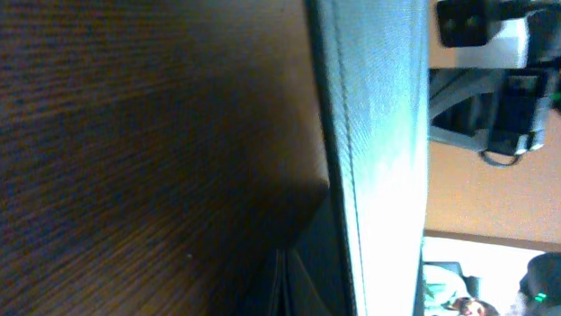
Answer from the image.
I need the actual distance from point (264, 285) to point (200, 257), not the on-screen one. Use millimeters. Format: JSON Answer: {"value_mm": 77}
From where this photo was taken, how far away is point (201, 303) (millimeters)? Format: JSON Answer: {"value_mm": 136}
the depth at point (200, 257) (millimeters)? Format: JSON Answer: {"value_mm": 136}
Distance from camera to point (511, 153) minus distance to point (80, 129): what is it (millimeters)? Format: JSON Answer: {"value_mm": 141}
